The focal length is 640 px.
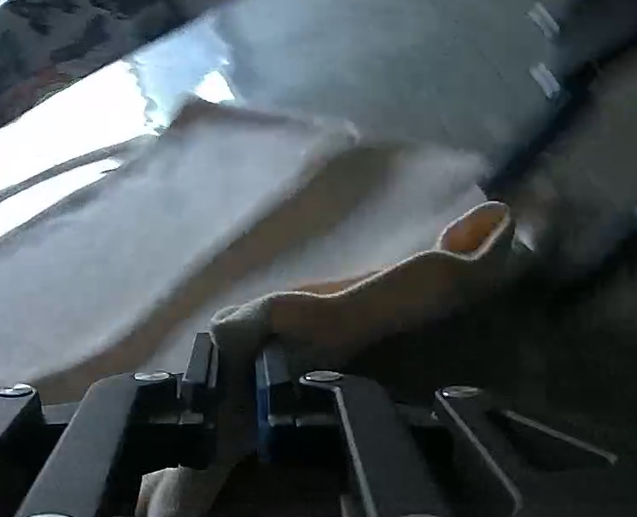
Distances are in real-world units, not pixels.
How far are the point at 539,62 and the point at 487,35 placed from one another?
0.080 m

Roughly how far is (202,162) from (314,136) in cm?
7.8

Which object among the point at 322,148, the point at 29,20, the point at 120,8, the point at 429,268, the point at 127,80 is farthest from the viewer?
the point at 120,8

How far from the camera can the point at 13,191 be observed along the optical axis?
1.530 feet

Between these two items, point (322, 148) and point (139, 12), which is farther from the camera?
point (139, 12)

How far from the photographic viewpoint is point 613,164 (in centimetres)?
28.5

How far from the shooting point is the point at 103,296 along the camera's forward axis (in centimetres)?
30.8

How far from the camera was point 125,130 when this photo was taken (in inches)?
19.88

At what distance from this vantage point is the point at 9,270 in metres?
0.353

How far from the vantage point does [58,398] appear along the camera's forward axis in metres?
0.218

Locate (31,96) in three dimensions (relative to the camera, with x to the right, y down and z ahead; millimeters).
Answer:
(-925, -516, 1853)

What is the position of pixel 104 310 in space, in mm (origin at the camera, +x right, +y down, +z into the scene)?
(-103, 27, 297)

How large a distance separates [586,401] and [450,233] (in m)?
0.071

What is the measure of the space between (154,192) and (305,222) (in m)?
0.147

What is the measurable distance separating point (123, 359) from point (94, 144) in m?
0.318

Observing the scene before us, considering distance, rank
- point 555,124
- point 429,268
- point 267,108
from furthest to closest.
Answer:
point 267,108, point 555,124, point 429,268

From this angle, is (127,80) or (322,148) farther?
(127,80)

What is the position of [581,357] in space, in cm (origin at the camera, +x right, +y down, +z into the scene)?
(9.0, 3.5, 20.1)

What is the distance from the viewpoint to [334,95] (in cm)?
44.1

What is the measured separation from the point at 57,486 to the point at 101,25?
223.8 cm

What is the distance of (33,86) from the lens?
186.4 centimetres

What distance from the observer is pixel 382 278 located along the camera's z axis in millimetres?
176

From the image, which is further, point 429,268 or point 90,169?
point 90,169
